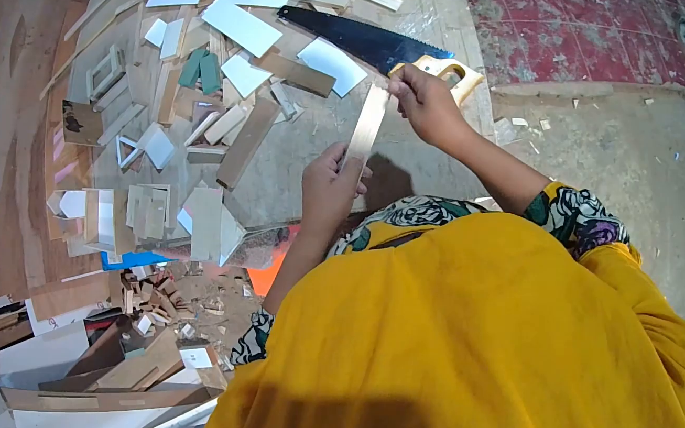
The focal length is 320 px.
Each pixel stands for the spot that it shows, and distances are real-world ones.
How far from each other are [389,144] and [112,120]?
2.287 ft

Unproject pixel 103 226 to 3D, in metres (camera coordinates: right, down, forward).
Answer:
(-0.622, 0.018, 0.665)

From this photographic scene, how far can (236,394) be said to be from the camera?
9.09 inches

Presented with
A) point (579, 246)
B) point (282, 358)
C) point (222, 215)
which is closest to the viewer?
point (282, 358)

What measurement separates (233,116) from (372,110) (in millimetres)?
316

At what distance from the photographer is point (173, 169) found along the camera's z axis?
2.053 feet

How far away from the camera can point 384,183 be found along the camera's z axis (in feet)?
1.845

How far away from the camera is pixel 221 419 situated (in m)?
0.212

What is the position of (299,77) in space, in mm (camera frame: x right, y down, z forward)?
(-84, -258, 569)

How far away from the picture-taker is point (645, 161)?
1.057 m

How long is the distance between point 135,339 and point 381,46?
1582 millimetres

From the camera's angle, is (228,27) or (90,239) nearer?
(228,27)

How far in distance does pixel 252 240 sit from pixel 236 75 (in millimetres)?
350

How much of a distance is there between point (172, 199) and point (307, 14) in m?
0.471

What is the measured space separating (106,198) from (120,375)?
929 millimetres

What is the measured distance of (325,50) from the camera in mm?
570

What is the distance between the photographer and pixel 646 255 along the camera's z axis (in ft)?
3.553

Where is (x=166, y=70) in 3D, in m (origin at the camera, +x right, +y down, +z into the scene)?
(-0.412, -0.337, 0.613)

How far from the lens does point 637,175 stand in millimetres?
1088

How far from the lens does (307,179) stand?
386mm

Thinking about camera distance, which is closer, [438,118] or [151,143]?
[438,118]

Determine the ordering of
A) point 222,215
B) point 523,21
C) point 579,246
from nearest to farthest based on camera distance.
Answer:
point 579,246
point 222,215
point 523,21

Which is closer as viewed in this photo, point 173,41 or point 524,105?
point 173,41
